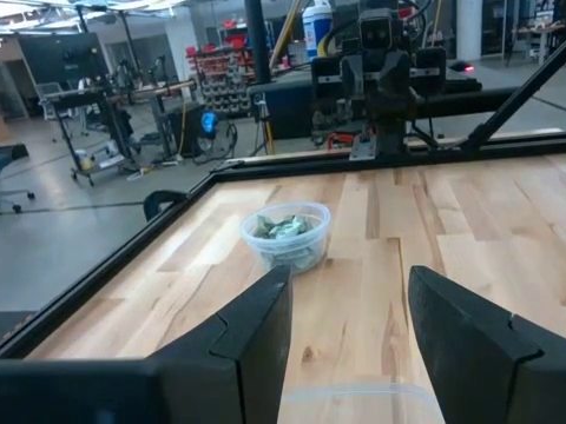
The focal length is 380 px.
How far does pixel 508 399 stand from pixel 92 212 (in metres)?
3.107

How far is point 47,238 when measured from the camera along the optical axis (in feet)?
8.491

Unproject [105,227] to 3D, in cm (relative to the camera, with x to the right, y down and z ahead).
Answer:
(-114.4, 10.4, 258.1)

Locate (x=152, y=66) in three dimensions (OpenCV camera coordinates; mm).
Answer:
(-1231, -1389, 3763)

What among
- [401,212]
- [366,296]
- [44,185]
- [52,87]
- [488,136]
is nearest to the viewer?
[366,296]

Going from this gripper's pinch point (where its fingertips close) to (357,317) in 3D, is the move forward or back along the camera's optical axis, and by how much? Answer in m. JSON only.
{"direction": "forward", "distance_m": 0.218}

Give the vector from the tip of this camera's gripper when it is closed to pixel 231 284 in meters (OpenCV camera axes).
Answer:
(-0.071, 0.054, 0.288)

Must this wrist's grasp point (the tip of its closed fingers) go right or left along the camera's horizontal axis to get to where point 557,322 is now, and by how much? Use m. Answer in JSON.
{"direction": "right", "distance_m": 0.197}

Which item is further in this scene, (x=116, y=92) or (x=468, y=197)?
(x=116, y=92)

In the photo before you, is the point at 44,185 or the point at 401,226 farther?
the point at 44,185

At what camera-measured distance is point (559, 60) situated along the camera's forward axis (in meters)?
0.557

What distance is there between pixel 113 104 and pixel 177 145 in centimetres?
65.2

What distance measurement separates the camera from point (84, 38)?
3.452 m

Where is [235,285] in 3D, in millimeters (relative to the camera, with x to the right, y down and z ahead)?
(-48, 75, 395)

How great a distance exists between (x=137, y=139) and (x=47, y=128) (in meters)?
1.534

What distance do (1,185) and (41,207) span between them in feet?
3.431

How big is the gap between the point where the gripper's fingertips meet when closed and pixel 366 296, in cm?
25.5

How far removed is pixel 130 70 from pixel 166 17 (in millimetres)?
712

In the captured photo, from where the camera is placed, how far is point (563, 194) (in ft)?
1.504

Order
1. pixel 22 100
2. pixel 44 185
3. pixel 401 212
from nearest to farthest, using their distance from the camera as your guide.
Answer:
pixel 401 212, pixel 44 185, pixel 22 100

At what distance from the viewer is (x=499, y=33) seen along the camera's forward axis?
12.270 ft

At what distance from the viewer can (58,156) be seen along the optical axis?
4.053 m

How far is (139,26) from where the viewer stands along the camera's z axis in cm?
396.6

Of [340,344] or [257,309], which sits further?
[340,344]

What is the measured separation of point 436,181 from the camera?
548 mm

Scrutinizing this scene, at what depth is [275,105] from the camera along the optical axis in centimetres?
105.2

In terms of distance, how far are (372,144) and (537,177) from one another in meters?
0.281
